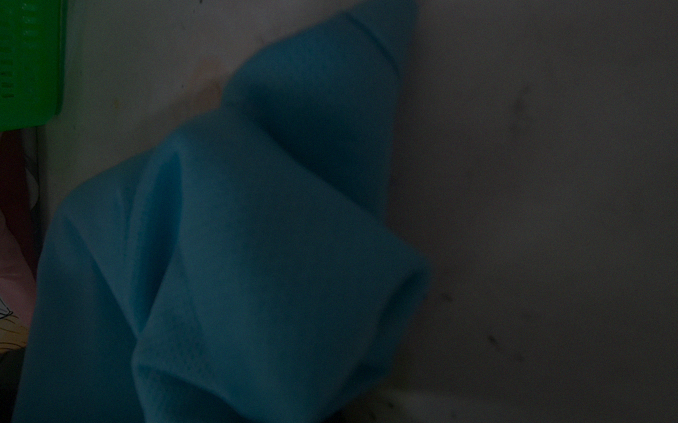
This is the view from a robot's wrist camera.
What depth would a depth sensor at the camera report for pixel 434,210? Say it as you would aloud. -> seven centimetres
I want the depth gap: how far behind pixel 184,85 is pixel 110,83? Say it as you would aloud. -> five centimetres
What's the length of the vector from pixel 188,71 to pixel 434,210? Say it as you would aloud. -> ten centimetres
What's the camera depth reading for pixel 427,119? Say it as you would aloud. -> seven centimetres
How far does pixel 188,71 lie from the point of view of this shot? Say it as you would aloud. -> twelve centimetres
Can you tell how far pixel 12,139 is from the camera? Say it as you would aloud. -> twenty-seven centimetres
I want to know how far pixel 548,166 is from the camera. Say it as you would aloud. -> six centimetres
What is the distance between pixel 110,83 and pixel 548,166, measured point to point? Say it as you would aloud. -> twenty centimetres
